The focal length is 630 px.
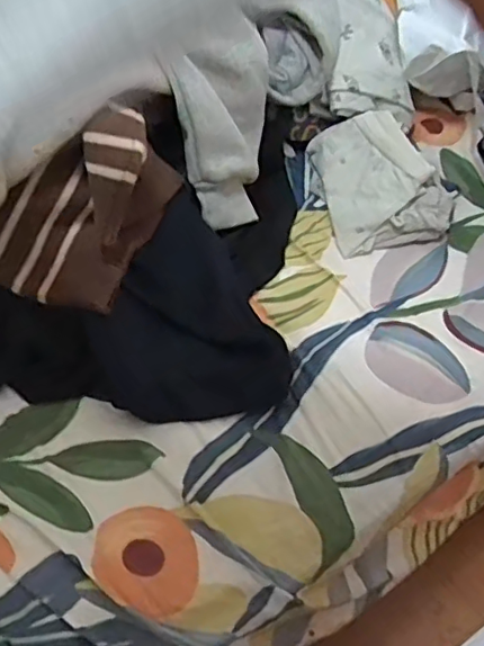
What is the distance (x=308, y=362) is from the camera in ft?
2.417

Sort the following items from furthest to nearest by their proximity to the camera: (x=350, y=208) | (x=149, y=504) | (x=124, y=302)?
(x=350, y=208), (x=124, y=302), (x=149, y=504)

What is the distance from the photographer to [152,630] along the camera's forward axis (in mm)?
606

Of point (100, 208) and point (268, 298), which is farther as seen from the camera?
point (268, 298)

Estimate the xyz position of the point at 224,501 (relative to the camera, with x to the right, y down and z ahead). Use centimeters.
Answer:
(-1.8, 18.2, 65.9)

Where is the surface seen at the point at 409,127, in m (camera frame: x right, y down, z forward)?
(0.246, -0.288, 0.918)

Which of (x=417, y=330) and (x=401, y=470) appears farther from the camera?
(x=417, y=330)

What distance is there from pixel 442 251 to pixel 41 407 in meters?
0.533

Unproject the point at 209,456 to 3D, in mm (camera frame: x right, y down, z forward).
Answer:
(-34, 142, 687)

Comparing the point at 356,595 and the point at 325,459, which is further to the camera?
the point at 356,595

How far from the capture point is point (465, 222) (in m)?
0.853

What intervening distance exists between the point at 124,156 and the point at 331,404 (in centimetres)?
35.3

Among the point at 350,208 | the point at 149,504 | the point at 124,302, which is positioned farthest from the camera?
the point at 350,208

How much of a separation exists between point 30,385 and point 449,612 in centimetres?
77.6

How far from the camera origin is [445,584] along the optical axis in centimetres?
107.5

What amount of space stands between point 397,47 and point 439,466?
0.613 metres

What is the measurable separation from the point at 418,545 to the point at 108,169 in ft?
1.985

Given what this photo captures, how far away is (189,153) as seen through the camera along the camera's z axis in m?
0.746

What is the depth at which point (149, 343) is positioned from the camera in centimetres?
72.6

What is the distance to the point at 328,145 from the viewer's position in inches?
34.68

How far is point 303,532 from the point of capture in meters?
0.655

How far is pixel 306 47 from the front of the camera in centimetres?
84.5

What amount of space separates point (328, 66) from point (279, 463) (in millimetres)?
531
